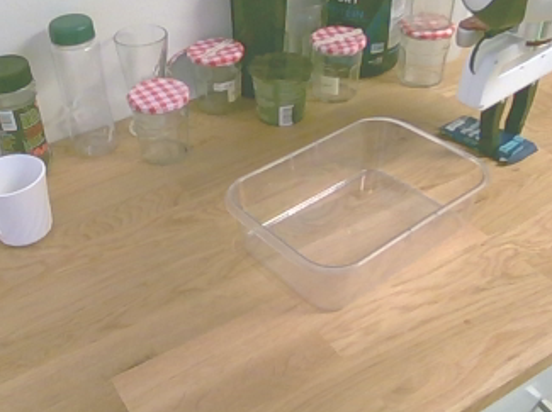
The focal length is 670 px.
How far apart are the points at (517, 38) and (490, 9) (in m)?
0.153
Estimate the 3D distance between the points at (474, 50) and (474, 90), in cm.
5.0
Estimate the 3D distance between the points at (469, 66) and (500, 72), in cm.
4.4
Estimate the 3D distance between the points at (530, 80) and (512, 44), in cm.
8.5
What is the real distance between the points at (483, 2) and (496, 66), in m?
0.137
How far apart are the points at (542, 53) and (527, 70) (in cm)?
2.9
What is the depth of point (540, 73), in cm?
82.5
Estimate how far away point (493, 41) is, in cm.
75.5
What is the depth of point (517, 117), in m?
0.880
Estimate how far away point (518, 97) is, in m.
0.865
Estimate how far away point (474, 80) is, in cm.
76.4
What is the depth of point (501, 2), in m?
0.624
